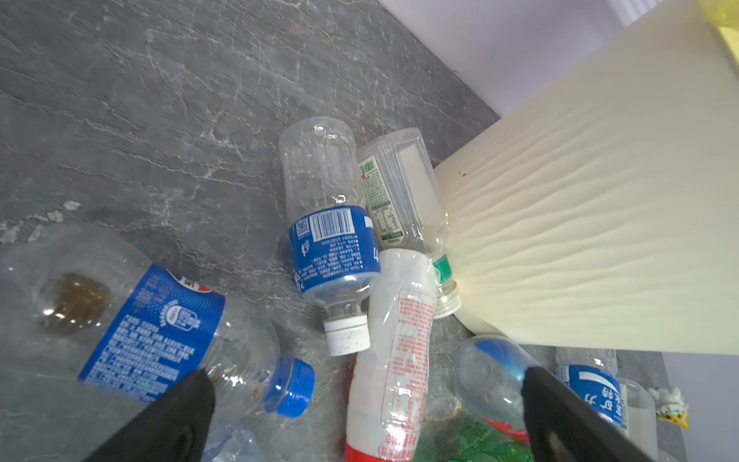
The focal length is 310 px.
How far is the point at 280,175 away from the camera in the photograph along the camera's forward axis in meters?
0.268

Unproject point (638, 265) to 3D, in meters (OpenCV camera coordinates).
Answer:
(0.166, 0.019, 0.201)

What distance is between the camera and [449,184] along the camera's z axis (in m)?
0.322

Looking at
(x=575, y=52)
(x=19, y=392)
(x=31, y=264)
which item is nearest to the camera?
(x=31, y=264)

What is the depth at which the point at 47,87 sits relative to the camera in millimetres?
187

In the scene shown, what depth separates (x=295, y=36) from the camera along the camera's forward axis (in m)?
0.320

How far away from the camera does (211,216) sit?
227mm

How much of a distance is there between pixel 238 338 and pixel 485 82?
527 millimetres

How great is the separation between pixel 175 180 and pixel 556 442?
24.4 centimetres

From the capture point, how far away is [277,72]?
0.294 metres

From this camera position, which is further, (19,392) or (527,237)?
(527,237)

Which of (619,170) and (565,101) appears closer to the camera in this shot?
(619,170)

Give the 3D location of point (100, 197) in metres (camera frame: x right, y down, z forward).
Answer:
(-0.169, -0.020, 0.191)

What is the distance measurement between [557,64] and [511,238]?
0.389m

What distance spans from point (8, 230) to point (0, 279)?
65 millimetres

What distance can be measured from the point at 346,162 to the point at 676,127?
194mm

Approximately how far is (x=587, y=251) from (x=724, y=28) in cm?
12.7

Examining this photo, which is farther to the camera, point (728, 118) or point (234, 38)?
point (234, 38)

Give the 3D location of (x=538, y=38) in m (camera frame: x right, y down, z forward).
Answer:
(0.254, -0.272, 0.465)

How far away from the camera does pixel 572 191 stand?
21.9 cm

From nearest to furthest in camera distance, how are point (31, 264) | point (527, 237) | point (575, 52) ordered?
point (31, 264) → point (527, 237) → point (575, 52)

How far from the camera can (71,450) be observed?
0.161 m

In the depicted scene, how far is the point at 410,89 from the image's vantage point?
415 mm
